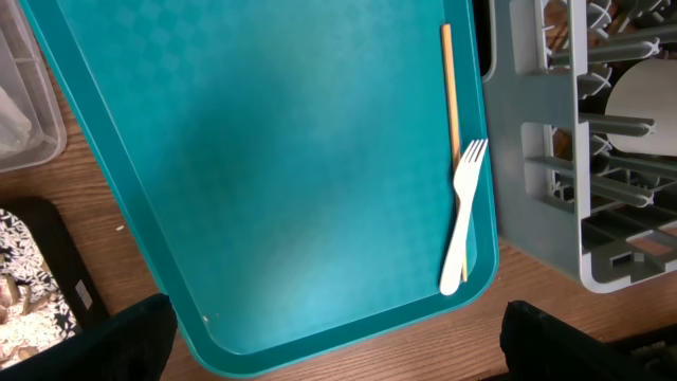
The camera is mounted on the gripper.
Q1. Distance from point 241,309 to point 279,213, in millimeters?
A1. Somewhere around 102 millimeters.

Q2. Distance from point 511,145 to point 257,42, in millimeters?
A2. Somewhere around 214 millimeters.

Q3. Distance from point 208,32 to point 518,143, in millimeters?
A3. Somewhere around 249 millimeters.

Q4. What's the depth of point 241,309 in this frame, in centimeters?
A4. Around 32.1 centimeters.

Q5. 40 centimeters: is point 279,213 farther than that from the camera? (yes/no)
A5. No.

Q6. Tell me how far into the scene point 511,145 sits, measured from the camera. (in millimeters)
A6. The depth is 275 millimeters.

